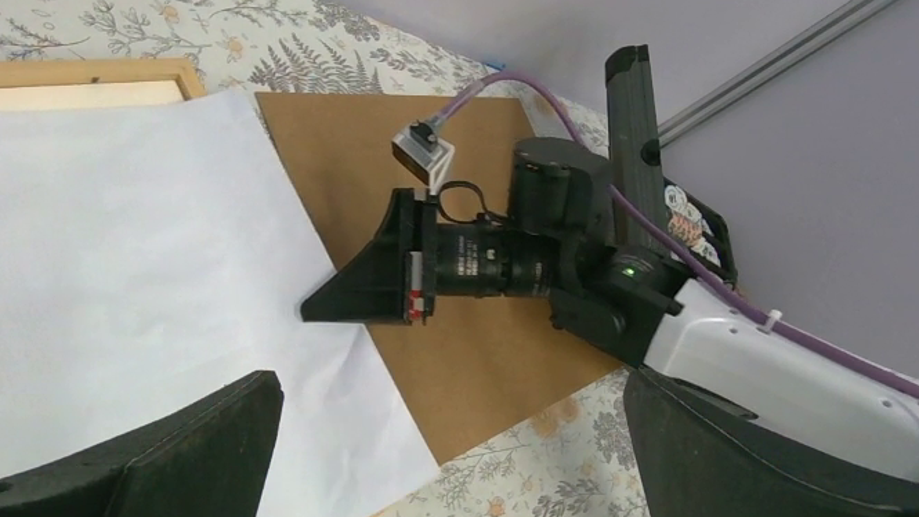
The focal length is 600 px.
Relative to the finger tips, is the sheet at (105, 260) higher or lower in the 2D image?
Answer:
In the 2D image, the sheet at (105, 260) appears higher than the finger tips.
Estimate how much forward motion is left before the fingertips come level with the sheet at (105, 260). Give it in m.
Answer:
I'd say 0.210m.
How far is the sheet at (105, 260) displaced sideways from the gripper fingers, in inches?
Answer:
Estimate: 10.0in to the left.
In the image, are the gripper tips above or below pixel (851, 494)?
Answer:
In the image, the gripper tips are above pixel (851, 494).
